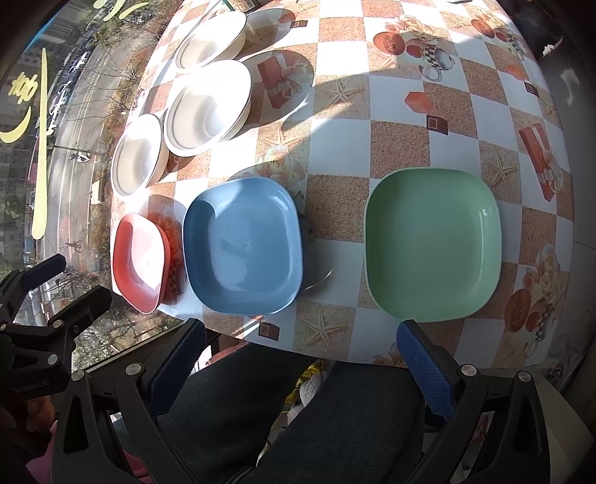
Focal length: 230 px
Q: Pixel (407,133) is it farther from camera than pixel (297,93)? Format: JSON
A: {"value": false}
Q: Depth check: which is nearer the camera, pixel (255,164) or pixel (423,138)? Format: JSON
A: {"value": "pixel (423,138)"}
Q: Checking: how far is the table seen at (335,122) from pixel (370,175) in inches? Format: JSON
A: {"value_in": 2.9}
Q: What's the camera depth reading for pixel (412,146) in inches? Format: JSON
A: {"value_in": 7.9}
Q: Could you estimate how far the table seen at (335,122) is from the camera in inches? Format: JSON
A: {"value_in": 8.8}
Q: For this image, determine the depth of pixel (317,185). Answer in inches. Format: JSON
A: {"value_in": 9.3}
